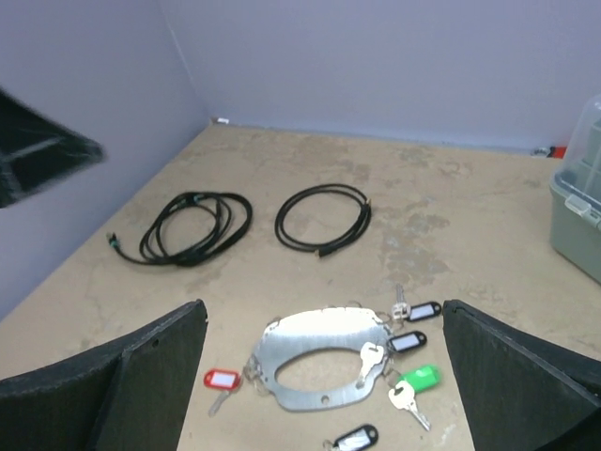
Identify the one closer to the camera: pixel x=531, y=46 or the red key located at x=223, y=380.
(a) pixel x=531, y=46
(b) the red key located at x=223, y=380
(b) the red key located at x=223, y=380
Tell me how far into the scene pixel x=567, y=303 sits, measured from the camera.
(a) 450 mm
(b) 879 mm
(a) 450 mm
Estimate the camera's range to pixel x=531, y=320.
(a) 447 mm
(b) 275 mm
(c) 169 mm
(a) 447 mm
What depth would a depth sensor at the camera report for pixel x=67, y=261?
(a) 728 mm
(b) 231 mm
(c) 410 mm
(a) 728 mm
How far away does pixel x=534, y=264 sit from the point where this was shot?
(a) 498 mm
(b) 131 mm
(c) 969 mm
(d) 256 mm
(a) 498 mm
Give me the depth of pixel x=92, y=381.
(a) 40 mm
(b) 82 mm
(b) 82 mm
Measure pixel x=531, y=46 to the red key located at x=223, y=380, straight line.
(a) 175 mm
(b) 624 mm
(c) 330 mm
(b) 624 mm
